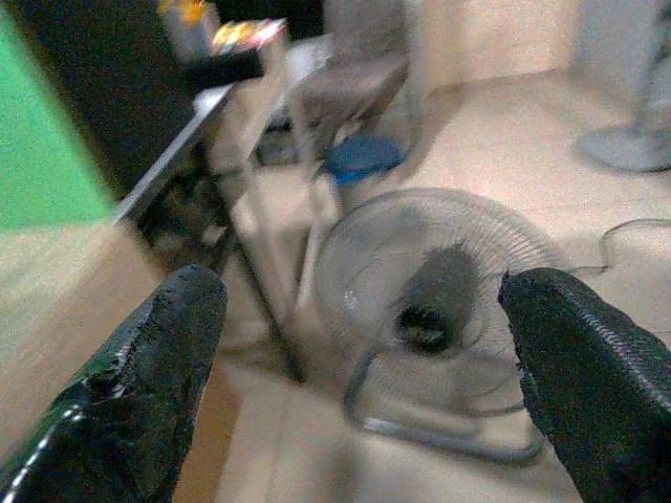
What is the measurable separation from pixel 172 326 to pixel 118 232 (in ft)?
1.176

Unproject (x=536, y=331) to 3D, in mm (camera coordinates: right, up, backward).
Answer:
(40, -17, -85)

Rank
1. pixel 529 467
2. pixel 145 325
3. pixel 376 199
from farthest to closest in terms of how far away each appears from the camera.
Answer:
pixel 529 467 → pixel 376 199 → pixel 145 325

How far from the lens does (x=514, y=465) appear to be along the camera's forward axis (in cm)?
80.6

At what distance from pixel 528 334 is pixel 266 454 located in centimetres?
91.6

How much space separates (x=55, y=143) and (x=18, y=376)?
193mm

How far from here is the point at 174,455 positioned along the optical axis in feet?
0.233

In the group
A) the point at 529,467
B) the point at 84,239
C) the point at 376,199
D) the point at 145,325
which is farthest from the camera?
the point at 529,467

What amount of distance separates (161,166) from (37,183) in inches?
4.66

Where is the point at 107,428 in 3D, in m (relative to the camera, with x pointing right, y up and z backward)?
(-0.031, -0.025, -0.058)

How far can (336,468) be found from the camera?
33.25 inches

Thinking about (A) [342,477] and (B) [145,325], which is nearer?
(B) [145,325]

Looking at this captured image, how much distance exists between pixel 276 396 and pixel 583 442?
3.216ft

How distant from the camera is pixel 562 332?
0.076 m

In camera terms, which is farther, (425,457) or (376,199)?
(425,457)

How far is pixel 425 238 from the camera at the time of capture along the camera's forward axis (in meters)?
0.730

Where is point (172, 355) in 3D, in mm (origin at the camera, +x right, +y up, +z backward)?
(-28, -18, -72)

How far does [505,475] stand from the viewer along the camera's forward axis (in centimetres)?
79.6

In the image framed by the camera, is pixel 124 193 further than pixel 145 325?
Yes

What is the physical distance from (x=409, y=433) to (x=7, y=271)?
0.742 meters

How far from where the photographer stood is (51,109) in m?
0.339

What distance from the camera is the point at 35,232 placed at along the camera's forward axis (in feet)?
1.402

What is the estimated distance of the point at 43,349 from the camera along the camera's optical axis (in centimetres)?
29.5
